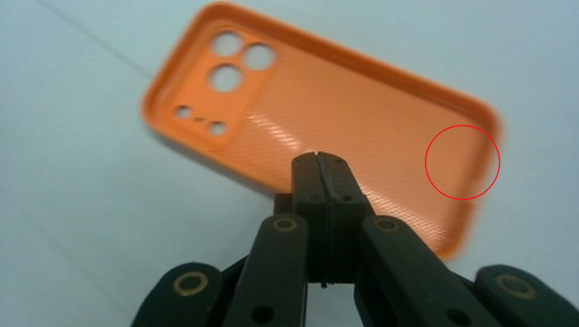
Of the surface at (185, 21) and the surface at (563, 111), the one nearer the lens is the surface at (563, 111).
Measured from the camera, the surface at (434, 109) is 140 millimetres away.
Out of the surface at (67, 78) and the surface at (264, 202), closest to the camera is the surface at (264, 202).
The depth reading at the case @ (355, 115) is 143 millimetres.
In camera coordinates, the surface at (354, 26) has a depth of 156 millimetres.
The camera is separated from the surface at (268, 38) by 158 millimetres.
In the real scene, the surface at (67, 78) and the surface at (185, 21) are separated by 73 millimetres, point to point.
